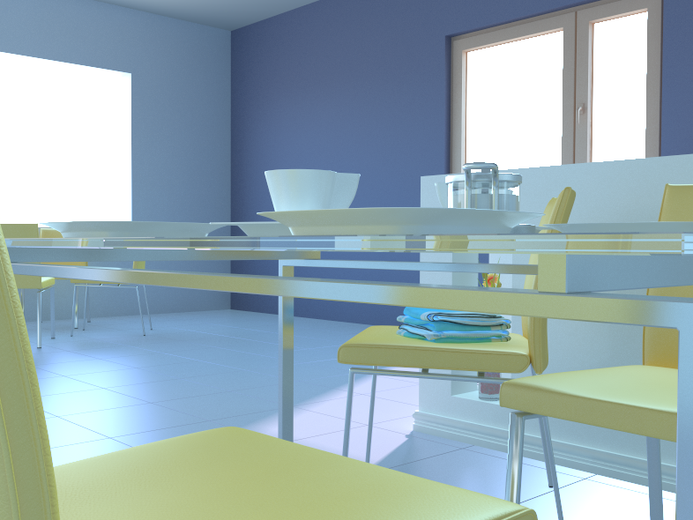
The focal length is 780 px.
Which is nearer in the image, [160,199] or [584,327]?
[584,327]

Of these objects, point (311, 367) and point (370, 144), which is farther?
point (370, 144)

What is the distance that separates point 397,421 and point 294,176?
1.78m

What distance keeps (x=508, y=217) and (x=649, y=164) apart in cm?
141

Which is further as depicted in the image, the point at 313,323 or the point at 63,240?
the point at 313,323

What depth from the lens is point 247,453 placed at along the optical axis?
29.8 inches

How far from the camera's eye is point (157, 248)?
77 cm

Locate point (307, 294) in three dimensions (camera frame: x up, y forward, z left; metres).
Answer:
(-0.03, 0.65, 0.03)

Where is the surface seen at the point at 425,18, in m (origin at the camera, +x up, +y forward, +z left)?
(1.64, 5.33, -0.53)

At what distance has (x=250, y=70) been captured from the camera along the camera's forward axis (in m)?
6.80

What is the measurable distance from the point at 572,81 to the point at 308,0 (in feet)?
8.06

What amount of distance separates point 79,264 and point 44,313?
0.52 m

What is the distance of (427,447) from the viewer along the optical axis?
2.26 meters

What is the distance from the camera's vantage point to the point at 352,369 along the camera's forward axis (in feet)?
5.27

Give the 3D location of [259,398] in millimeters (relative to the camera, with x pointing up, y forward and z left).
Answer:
(-527, 2955, 330)

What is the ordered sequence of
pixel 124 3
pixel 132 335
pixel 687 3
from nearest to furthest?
pixel 687 3
pixel 132 335
pixel 124 3

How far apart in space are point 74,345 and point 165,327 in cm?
104

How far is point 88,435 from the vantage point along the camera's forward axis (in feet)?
7.75

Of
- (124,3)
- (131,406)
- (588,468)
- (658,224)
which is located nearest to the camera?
(658,224)

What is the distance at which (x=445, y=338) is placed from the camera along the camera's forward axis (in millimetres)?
1644

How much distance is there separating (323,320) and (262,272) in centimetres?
90

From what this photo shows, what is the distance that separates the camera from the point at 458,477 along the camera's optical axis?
1970 millimetres

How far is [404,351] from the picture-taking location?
1.59 meters
